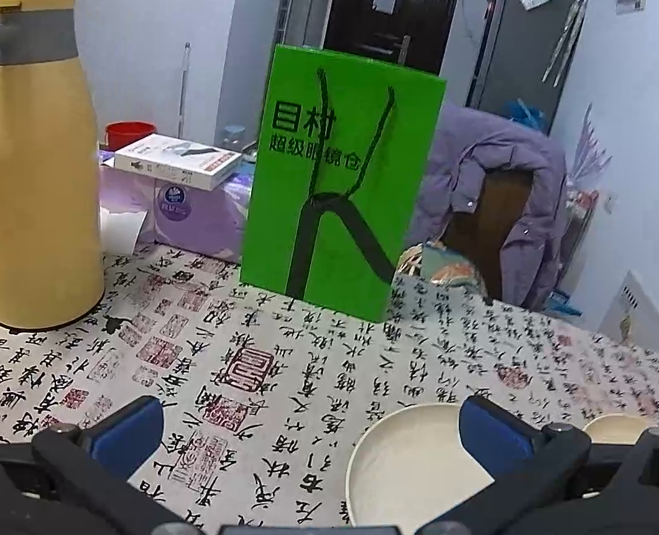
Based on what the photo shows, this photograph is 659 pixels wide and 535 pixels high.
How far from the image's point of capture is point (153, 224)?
1.851ft

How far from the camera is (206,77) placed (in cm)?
256.1

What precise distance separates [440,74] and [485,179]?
3.744 m

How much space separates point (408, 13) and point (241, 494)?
15.715 feet

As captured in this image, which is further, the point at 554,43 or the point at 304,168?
the point at 554,43

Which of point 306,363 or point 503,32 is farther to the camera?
point 503,32

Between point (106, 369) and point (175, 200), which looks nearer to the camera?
point (106, 369)

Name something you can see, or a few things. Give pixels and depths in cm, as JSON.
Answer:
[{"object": "cream plate", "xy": [408, 469], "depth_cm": 35.4}, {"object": "tabletop", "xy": [253, 370], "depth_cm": 42.2}, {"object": "yellow thermos jug", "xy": [29, 163], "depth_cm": 31.9}, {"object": "green paper bag", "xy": [343, 182], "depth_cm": 47.2}]

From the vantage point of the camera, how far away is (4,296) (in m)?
0.367

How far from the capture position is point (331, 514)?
30.4 centimetres

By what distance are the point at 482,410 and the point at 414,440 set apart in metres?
0.280

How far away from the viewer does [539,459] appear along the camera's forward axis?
7.9 cm

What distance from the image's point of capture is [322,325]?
50.9 cm

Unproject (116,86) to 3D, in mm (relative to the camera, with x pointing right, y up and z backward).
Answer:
(-1380, 1205, -2657)

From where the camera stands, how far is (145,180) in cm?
53.2

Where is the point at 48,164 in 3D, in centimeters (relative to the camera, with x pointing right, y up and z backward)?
(-23.6, 8.9, -33.4)

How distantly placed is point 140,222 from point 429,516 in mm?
452

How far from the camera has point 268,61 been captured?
10.637 feet
